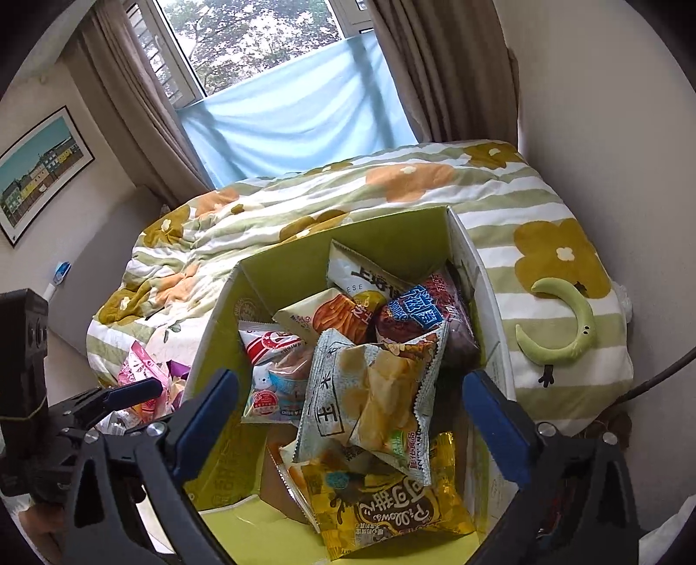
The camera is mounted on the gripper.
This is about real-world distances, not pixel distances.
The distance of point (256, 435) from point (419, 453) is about 202 millimeters.
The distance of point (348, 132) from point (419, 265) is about 1255 millimeters.
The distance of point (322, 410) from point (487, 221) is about 635 millimeters.
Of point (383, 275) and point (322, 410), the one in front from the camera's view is point (322, 410).
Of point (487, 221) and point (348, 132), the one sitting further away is point (348, 132).
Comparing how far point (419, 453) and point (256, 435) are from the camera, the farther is point (256, 435).
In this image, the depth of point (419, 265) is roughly 277 millimeters.
